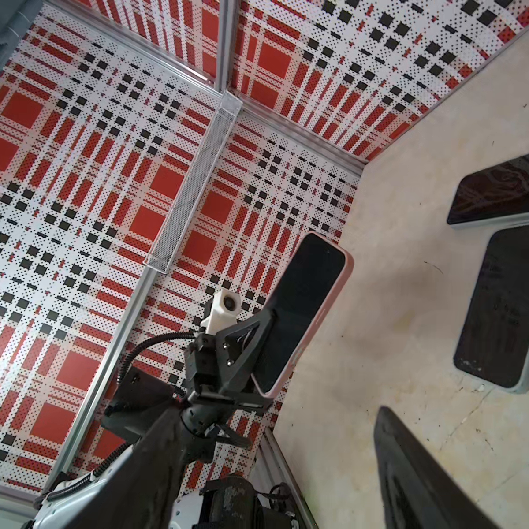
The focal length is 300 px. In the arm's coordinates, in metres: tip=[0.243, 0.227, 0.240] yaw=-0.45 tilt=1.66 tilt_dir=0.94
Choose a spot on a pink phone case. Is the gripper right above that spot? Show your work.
Pink phone case: at (271, 393)
Spot straight below the gripper: right of the image
Gap right in the image ≈ -0.105 m
Gap up in the image ≈ 0.164 m
Image right, in the arm's axes = (cos(yaw), sin(yaw)) = (cos(-0.45), sin(-0.45)) = (0.900, -0.435)
Image up, in the arm's axes = (-sin(yaw), cos(yaw)) = (0.435, 0.900)
Move = gap right × image right + gap up × image up = -0.105 × (0.900, -0.435) + 0.164 × (0.435, 0.900) = (-0.023, 0.193) m
Target = tip + move = (0.243, 0.227) + (-0.023, 0.193) = (0.220, 0.420) m
Distance to move = √((-0.023)² + 0.193²) = 0.194 m
Lined up (within 0.02 m)? 0.194 ≥ 0.02, so no
